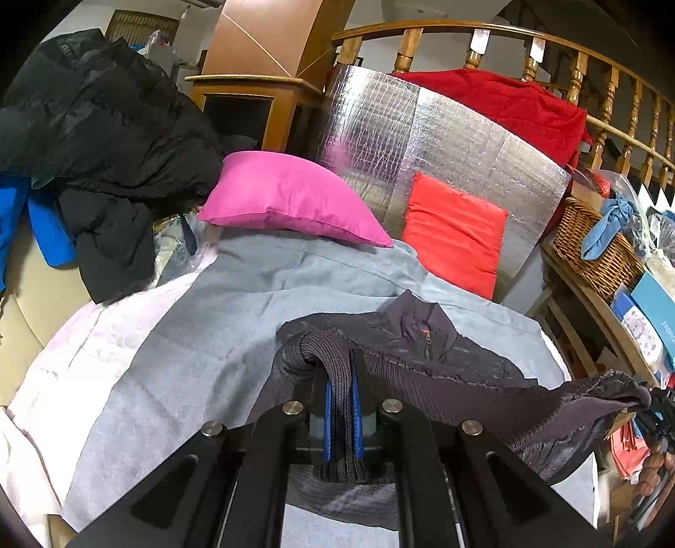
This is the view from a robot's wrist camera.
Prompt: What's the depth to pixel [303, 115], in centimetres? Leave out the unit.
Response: 76.2

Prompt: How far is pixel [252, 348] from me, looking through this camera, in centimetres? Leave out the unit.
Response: 38.1

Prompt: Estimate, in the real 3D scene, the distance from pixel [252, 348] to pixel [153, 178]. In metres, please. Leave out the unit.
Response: 0.351

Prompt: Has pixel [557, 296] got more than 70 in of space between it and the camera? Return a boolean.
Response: false

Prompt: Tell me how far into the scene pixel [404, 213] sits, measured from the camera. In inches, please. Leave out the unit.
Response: 38.3

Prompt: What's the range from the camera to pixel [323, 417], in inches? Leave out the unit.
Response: 3.0

